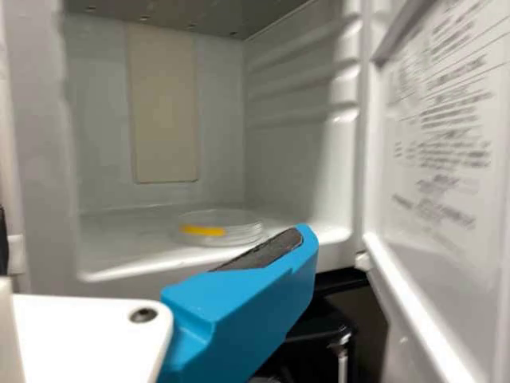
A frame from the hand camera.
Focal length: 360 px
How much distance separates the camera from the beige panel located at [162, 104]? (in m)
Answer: 0.526 m
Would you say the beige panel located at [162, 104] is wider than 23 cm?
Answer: no
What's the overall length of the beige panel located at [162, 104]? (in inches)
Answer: 8.6 in
